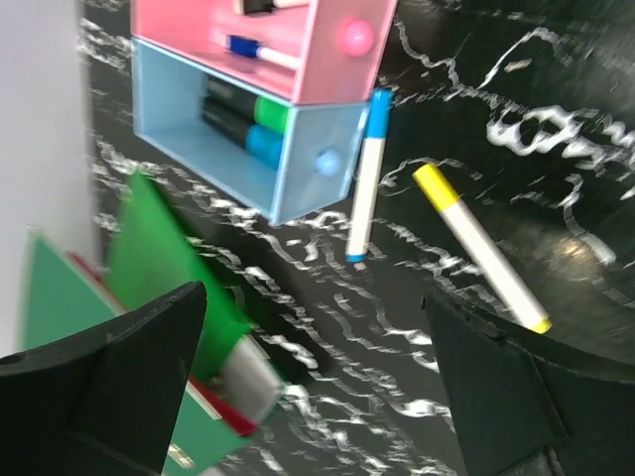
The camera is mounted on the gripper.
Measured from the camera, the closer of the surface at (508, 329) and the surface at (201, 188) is the surface at (508, 329).
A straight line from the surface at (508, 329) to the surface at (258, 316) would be 32.6 centimeters long.
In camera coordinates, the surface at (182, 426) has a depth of 37.9 centimeters.
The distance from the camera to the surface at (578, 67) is 19.1 centimeters.
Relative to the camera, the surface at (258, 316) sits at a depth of 39.9 centimeters.
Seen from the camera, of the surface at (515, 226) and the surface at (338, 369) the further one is the surface at (338, 369).
